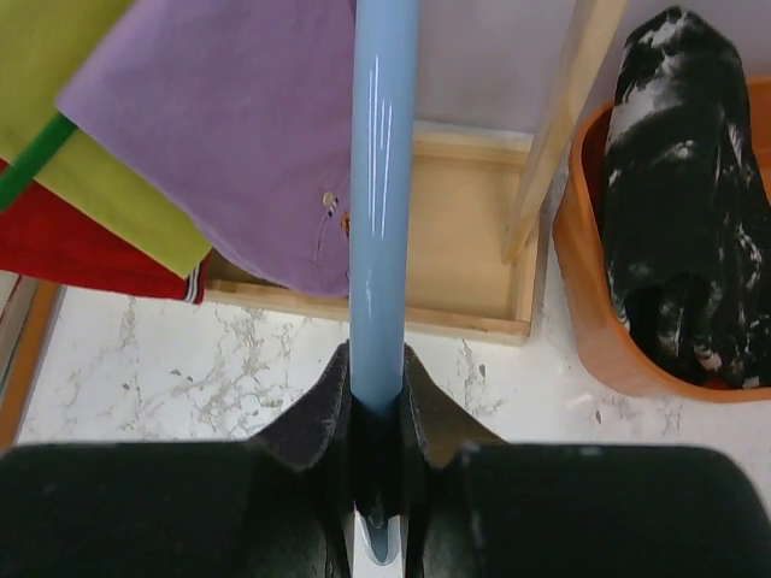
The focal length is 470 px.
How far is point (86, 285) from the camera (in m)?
0.367
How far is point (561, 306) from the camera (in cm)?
54.0
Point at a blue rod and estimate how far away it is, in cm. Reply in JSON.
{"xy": [387, 23], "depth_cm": 8.5}
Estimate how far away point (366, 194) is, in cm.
9.1
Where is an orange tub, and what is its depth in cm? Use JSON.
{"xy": [608, 352], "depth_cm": 39.9}
